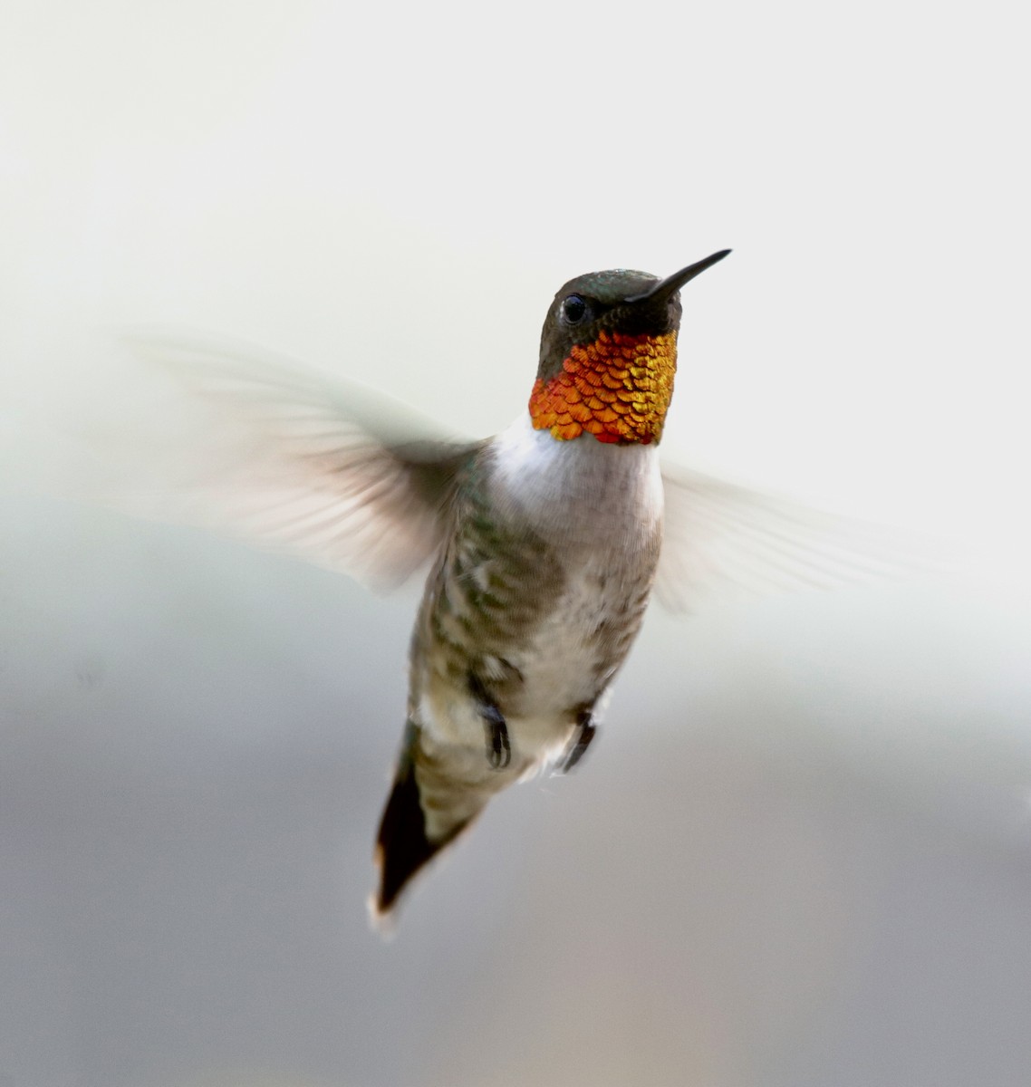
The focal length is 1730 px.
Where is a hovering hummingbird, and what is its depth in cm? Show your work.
Position in the image: (526, 548)
Edges: (374, 890), (722, 254)
Span in the image = √((722 − 374)² + (890 − 254)²) = 725 px
Real span ≈ 8.0 cm
Distance from the camera = focal length × real span ÷ span in the image = 1730 × 8.0 ÷ 725 = 19.1 cm
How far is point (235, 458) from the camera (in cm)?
19.0
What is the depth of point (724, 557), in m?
0.21
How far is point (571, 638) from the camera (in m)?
0.18
